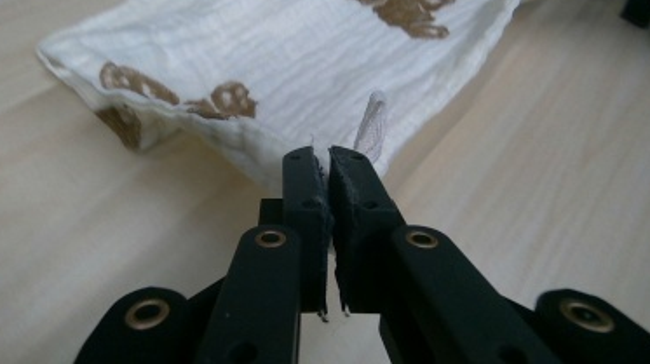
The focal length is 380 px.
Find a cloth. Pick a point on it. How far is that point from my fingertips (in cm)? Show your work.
Where the fingertips would meet: at (321, 180), depth ≈ 11.4 cm
Cloth: at (290, 47), depth ≈ 21.5 cm
Ahead = object depth − fingertip depth = 21.5 − 11.4 = 10.1 cm
Right of the fingertips ≈ -0.9 cm
Down from the fingertips ≈ -6.8 cm
Total distance = √(ahead² + right² + down²) = √(10.1² + (-0.9)² + (-6.8)²) = 12.2 cm
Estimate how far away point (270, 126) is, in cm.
18.3
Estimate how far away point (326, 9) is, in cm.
23.4
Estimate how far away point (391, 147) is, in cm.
18.6
